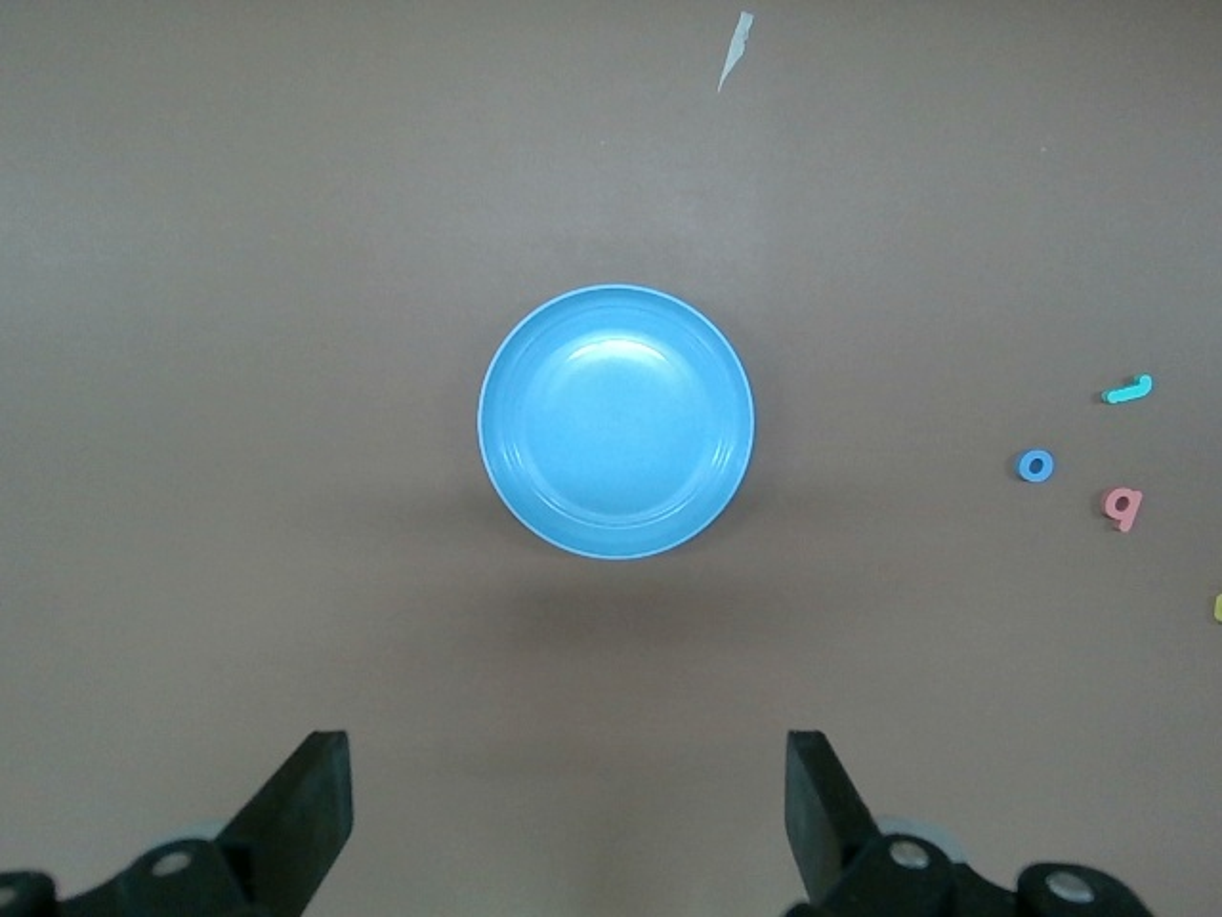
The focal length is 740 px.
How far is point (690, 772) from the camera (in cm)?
60.1
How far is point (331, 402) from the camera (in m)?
0.557
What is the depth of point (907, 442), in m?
0.553
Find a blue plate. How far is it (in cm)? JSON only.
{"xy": [617, 415], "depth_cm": 54.7}
